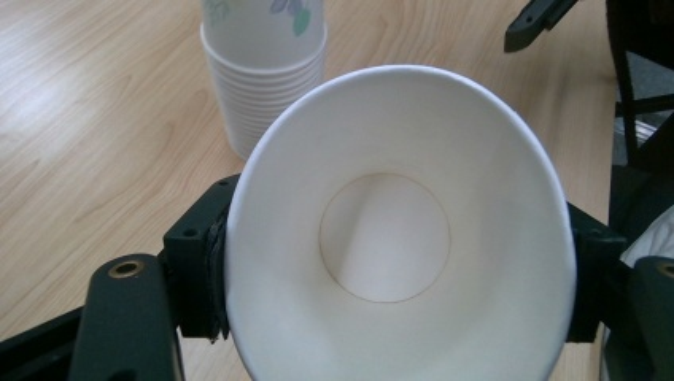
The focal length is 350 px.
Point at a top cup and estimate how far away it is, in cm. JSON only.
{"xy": [263, 34], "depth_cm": 16.6}
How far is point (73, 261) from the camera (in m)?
0.216
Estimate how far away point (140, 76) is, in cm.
29.4
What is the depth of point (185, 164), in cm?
25.8
